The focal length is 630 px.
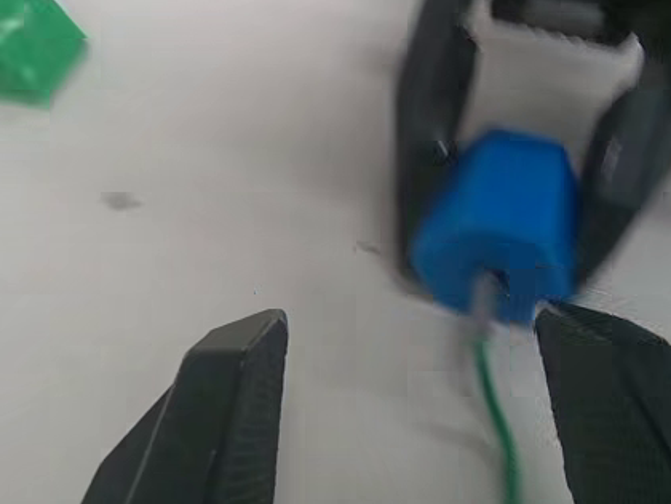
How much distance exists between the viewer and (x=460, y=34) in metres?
0.141

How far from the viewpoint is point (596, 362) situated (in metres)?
0.074

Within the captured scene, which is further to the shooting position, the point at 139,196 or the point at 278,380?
the point at 139,196

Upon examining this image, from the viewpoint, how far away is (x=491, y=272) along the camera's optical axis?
0.403 ft

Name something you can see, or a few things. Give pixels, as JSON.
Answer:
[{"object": "green lace", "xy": [510, 487]}]

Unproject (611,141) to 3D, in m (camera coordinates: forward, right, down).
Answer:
(0.124, 0.055, -0.022)

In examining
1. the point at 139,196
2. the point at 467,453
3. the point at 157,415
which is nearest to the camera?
the point at 157,415

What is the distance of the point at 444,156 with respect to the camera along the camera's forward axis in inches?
5.24

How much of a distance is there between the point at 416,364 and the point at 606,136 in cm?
6.0

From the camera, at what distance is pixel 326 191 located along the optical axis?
157 mm

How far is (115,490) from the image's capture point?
0.062m

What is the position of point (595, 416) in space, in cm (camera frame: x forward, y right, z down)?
(7.4, 3.1, 2.0)

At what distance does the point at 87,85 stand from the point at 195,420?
0.154m

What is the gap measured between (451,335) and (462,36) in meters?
0.067

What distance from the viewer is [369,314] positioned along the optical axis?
5.33 inches

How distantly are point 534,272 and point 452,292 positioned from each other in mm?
18

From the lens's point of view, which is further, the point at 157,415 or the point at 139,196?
the point at 139,196

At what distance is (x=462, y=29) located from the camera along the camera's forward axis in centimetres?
14.1
